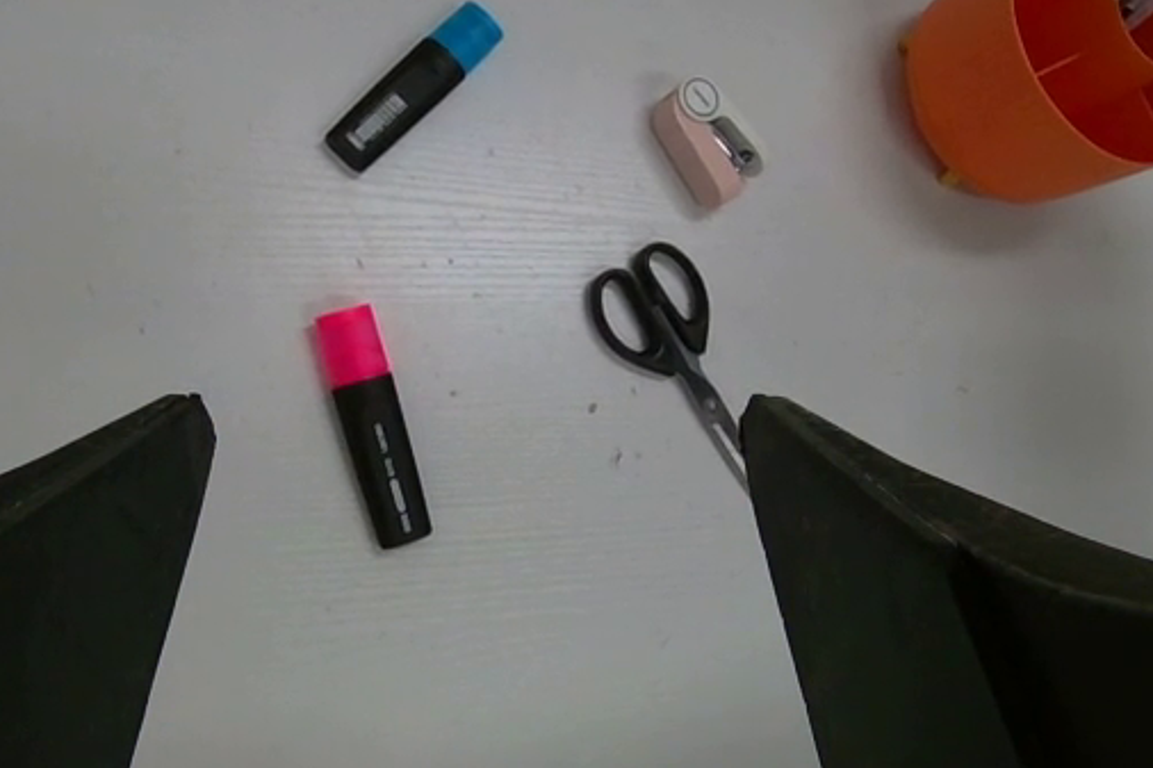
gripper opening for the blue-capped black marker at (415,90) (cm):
2.6
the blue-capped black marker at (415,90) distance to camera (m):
0.417
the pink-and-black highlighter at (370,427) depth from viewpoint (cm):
37.9
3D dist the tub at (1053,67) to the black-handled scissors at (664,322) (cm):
24.9
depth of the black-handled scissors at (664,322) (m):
0.447
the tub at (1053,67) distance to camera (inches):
18.3
